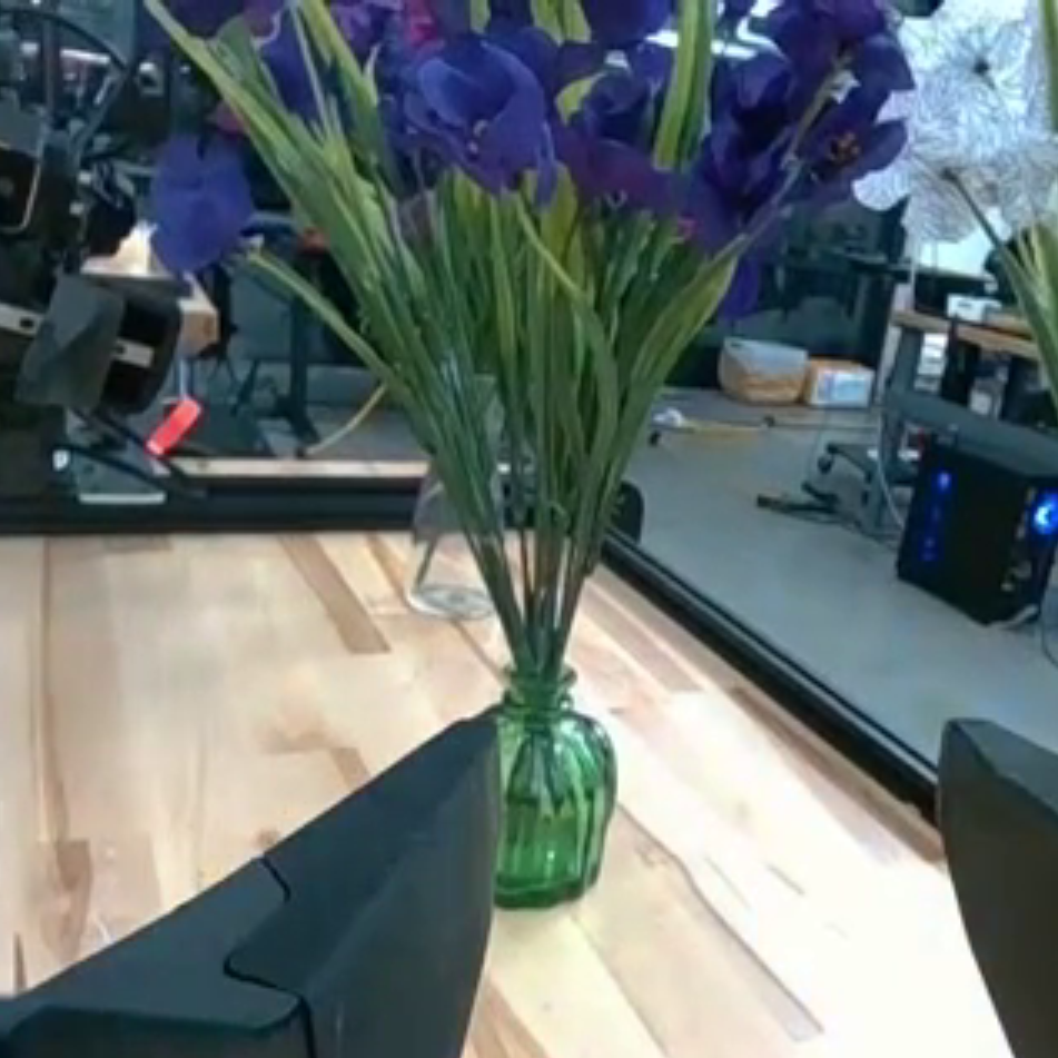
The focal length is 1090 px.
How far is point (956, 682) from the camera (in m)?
2.845
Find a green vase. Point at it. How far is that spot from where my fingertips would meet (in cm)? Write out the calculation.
Where the fingertips would meet: at (750, 775), depth ≈ 10.9 cm
Green vase: at (559, 752), depth ≈ 37.7 cm
Ahead = object depth − fingertip depth = 37.7 − 10.9 = 26.8 cm
Right of the fingertips ≈ -4.1 cm
Down from the fingertips ≈ 3.8 cm
Straight-line distance = √(ahead² + right² + down²) = √(26.8² + (-4.1)² + 3.8²) = 27.4 cm
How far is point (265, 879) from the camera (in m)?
0.071
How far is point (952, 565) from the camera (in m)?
3.536
